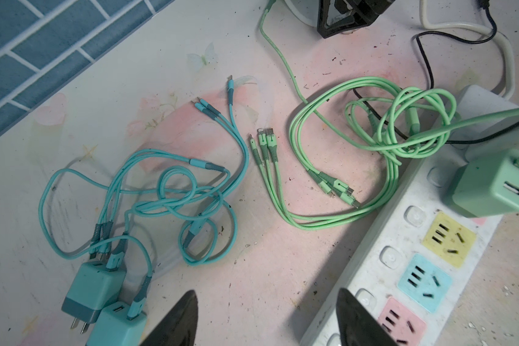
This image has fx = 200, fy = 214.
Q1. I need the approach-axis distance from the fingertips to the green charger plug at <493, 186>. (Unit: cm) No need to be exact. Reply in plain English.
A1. 7 centimeters more.

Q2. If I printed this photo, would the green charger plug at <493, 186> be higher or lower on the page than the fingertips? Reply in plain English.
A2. The green charger plug at <493, 186> is higher in the photo.

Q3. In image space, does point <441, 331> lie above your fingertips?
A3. No.

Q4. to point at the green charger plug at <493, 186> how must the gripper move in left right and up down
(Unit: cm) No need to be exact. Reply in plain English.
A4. About 16 centimeters to the right and 2 centimeters up.

